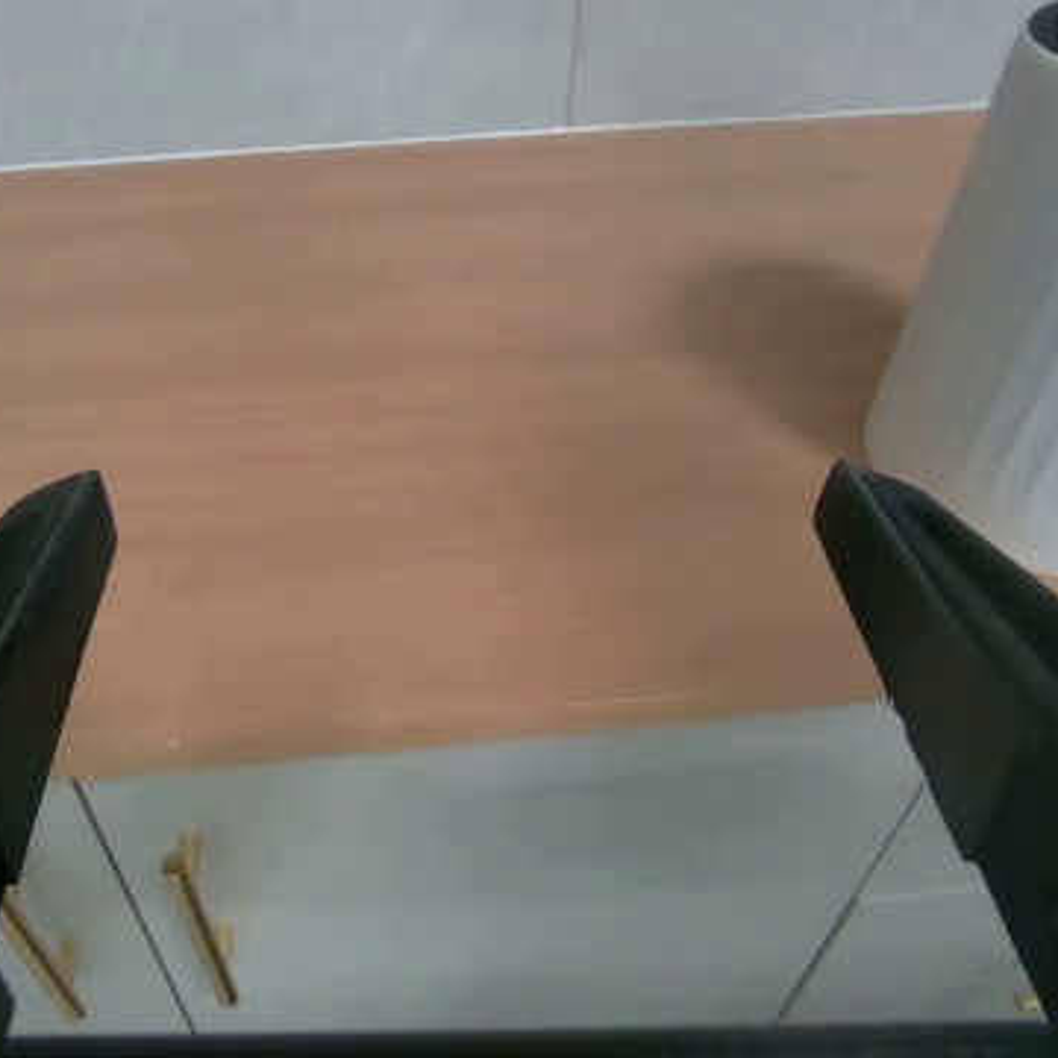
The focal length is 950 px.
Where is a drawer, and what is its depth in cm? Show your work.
Position in the image: (568, 883)
Edge pixels: (150, 931), (870, 859)
Size in pixels = √((870 - 150)² + (931 - 859)²) = 724 px
Physical size ≈ 39.9 cm
Distance from the camera = focal length × physical size / size in pixels = 950 × 39.9 / 724 = 52.4 cm
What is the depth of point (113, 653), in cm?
40.1
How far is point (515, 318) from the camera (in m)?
0.594
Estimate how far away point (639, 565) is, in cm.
43.5
